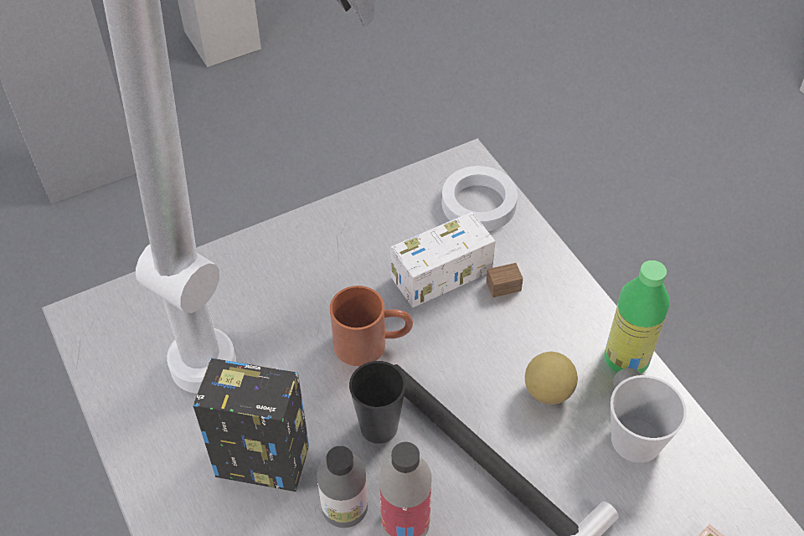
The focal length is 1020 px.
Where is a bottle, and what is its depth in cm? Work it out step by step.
Pixel: (405, 492)
Edge pixels: (379, 489), (430, 489)
Size in pixels = 430 - 379 = 51 px
True size ~ 5.5 cm
Depth = focal length * true size / size in pixels = 1020 * 5.5 / 51 = 110.0 cm
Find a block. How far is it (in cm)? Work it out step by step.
Pixel: (504, 280)
Edge pixels: (487, 283), (520, 276)
Size in pixels = sqrt((520 - 487)**2 + (283 - 276)**2) = 34 px
True size ~ 4.7 cm
Depth = focal length * true size / size in pixels = 1020 * 4.7 / 34 = 141.0 cm
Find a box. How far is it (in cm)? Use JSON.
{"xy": [253, 424], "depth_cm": 111.6}
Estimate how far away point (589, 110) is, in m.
2.811
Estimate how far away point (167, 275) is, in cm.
115.3
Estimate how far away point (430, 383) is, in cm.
132.5
